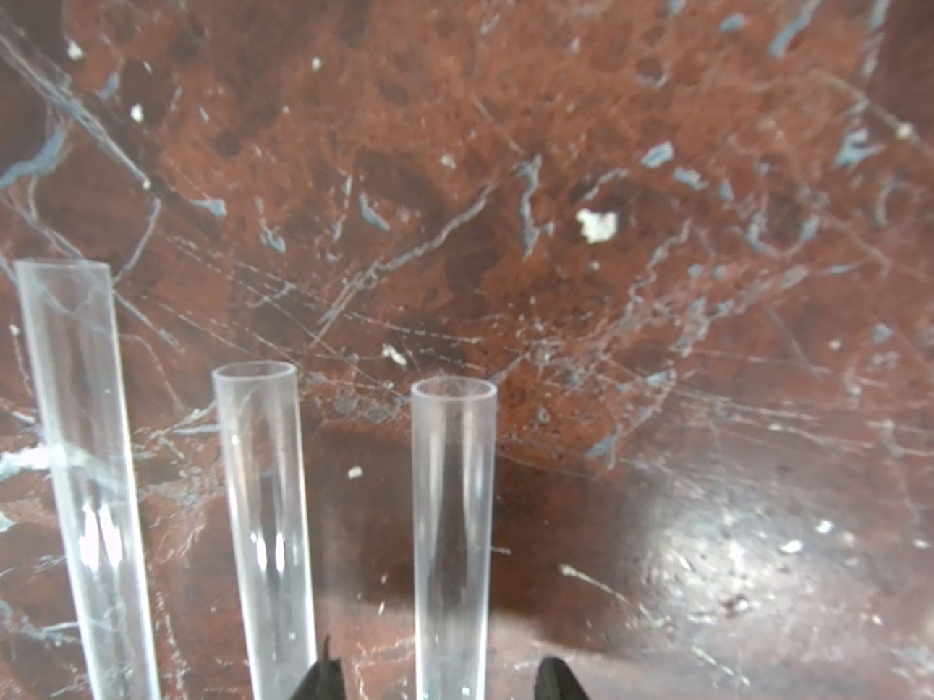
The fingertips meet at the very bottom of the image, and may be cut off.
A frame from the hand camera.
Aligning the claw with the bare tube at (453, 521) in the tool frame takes 0.3 centimeters to the right and 2.3 centimeters up.
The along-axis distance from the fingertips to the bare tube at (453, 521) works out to 1.9 centimeters.
